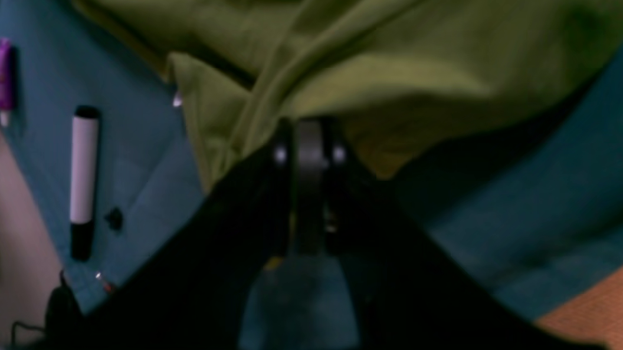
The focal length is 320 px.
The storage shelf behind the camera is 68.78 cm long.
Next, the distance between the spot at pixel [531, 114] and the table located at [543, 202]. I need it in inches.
Straight line: 1.4 inches.
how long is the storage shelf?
The storage shelf is 68.78 cm long.
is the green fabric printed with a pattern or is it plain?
It looks plain, with just folds and creases showing.
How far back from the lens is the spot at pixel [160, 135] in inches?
The camera is 8.9 inches from the spot at pixel [160, 135].
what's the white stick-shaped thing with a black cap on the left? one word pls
Marker
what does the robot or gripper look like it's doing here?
It looks like it's handling a piece of olive-green cloth on a blue surface.
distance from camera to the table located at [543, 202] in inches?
4.9 inches from the camera.
